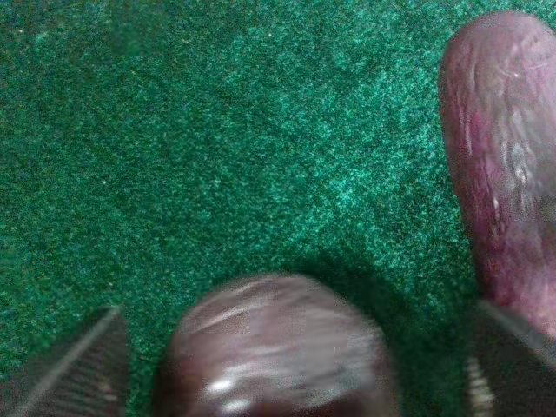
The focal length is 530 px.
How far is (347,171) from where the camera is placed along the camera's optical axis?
0.190 m

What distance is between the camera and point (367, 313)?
175mm

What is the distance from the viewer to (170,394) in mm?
118

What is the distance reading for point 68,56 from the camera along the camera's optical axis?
0.636ft

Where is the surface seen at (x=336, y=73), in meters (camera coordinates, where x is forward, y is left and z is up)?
(0.203, -0.021, 0.053)

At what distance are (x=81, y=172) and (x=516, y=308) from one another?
0.480ft

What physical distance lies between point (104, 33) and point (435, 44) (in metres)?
0.128

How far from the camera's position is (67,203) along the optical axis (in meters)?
0.177

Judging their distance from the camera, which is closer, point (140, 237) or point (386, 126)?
point (140, 237)

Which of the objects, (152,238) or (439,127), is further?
(439,127)

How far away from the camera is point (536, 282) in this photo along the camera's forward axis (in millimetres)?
155

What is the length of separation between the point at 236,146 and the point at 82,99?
5.7 cm

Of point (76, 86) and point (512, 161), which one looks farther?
point (76, 86)

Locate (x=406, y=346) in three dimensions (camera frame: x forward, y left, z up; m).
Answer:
(0.173, -0.040, -0.044)

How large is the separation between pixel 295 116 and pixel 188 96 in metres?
0.040

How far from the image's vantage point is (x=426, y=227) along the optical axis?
187 millimetres

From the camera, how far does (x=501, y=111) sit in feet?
0.543
